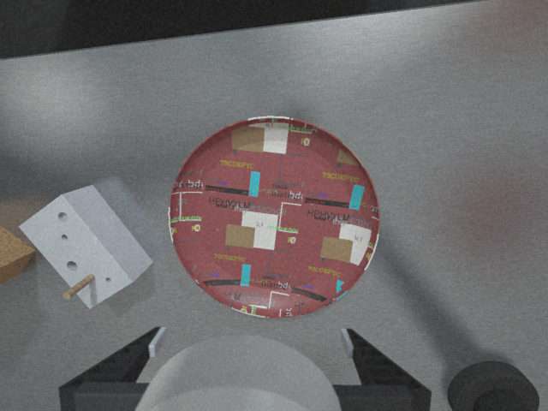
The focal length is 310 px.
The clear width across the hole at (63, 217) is 10 millimeters.
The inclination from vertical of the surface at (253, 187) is 90°.
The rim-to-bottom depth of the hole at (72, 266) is 10 millimeters.
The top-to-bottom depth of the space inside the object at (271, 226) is 19 millimeters.
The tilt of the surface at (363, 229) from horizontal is 34°.
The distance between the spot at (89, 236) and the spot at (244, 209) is 150 millimeters.
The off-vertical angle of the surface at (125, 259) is 0°.
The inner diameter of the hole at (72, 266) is 11 millimeters.
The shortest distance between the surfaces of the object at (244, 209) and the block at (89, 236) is 43 millimeters.
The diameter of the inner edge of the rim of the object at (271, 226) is 204 millimeters.
